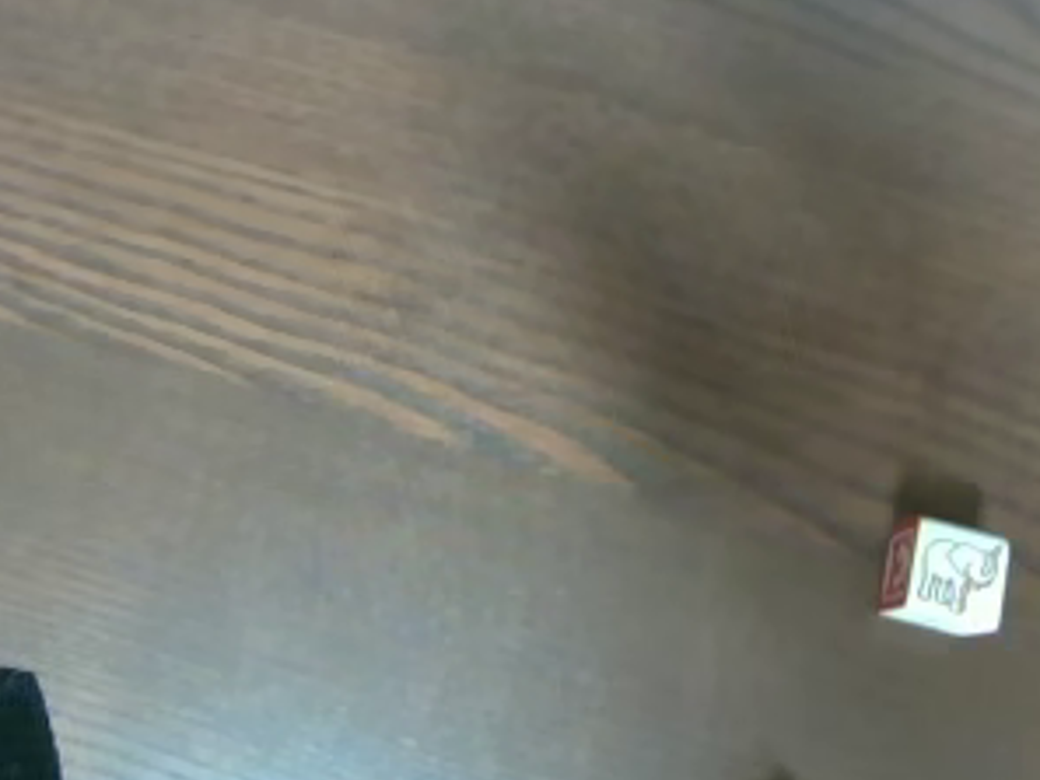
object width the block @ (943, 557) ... 3.6 cm
